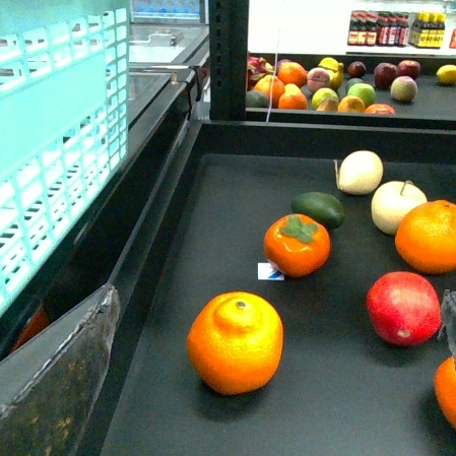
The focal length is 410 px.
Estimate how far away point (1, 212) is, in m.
0.286
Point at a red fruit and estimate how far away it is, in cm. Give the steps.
Pixel: (405, 307)
Opposite edges: (392, 272), (416, 344)
Span in pixels = √((416 − 392)² + (344 − 272)²) = 76 px
Real span ≈ 8.7 cm
Distance from the camera = focal length × real span ÷ span in pixels = 410 × 8.7 ÷ 76 = 46.9 cm
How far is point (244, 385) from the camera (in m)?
0.405
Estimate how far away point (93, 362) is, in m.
0.086
